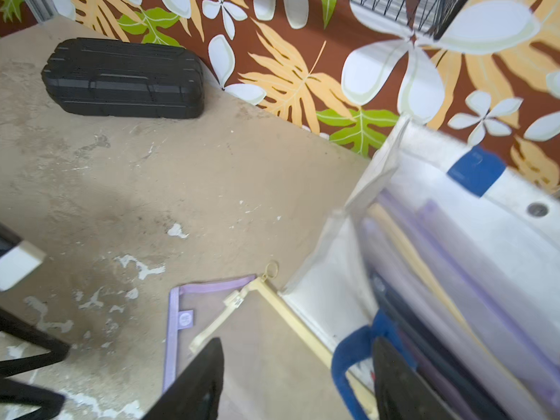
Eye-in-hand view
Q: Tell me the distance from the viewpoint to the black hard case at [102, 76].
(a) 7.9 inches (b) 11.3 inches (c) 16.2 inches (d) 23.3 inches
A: (c) 16.2 inches
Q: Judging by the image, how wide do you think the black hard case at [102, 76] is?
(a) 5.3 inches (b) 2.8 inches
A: (a) 5.3 inches
